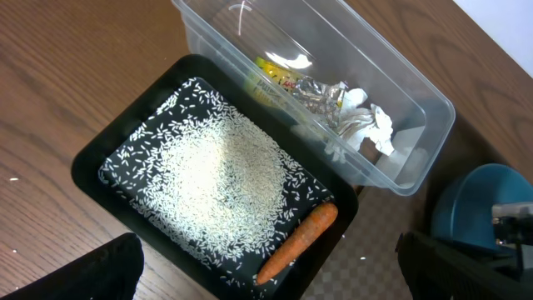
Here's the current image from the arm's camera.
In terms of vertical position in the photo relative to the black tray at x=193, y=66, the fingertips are further down.
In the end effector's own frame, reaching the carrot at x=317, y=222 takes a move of 2.3 inches to the right, 5.7 inches down and 7.1 inches forward.
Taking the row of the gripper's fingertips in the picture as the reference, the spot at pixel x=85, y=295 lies below it.
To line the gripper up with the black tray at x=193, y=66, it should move 3.5 inches to the left and 0.8 inches up.
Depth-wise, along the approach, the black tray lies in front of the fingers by 10.3 inches.
